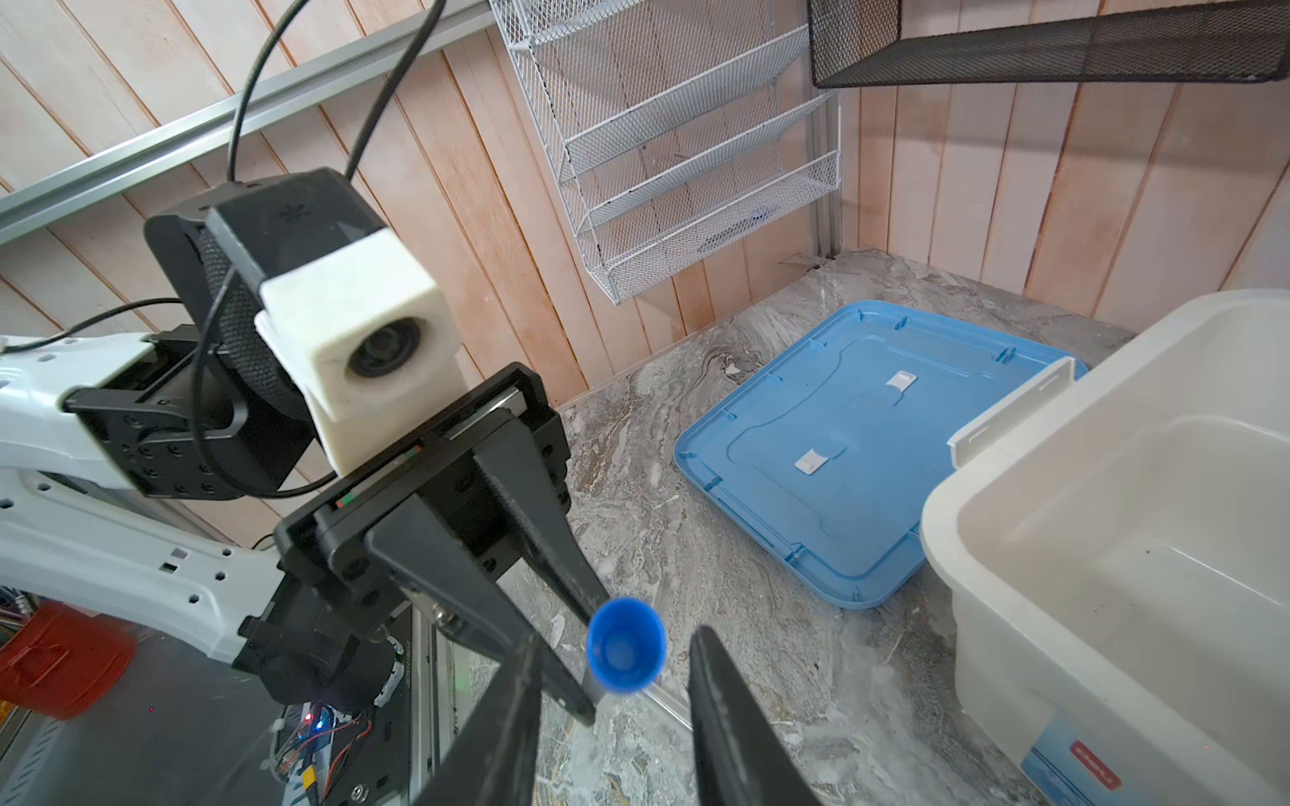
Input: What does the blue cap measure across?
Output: 0.6 inches
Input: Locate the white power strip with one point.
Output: I don't see any white power strip in this image.
